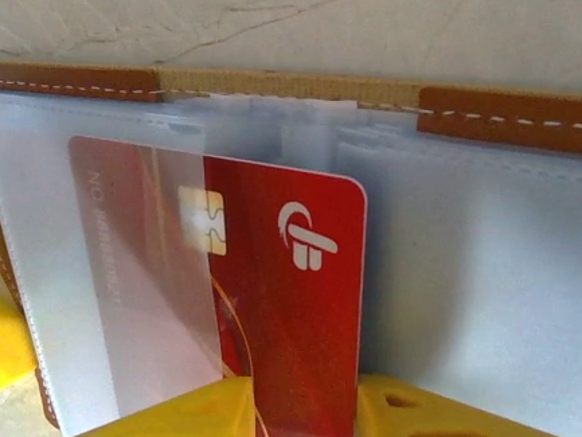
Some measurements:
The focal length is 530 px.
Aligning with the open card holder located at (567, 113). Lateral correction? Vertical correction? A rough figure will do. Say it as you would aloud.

right: three centimetres, then up: five centimetres

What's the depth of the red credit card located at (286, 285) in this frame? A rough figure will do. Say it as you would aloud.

eight centimetres

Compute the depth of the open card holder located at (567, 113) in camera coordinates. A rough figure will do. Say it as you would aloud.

six centimetres

